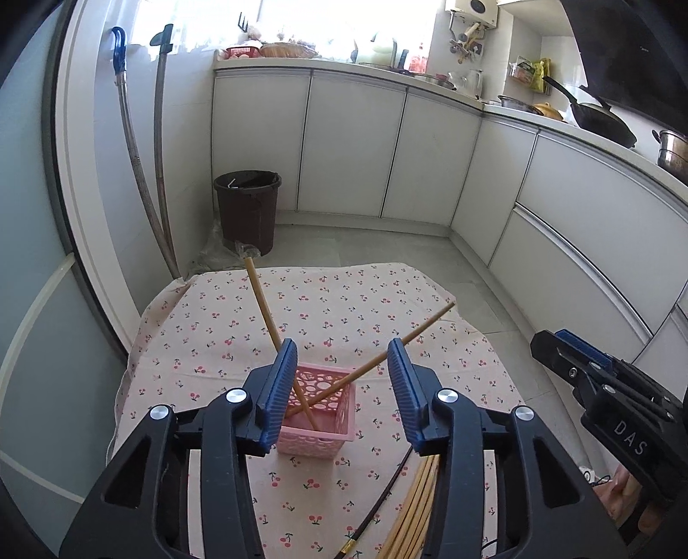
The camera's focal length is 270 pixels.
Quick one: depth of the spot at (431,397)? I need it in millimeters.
Depth: 81 mm.

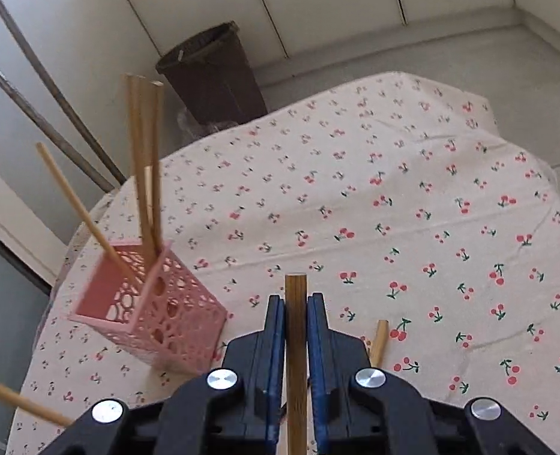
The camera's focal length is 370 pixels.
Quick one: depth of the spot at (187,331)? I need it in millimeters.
Depth: 276 mm.

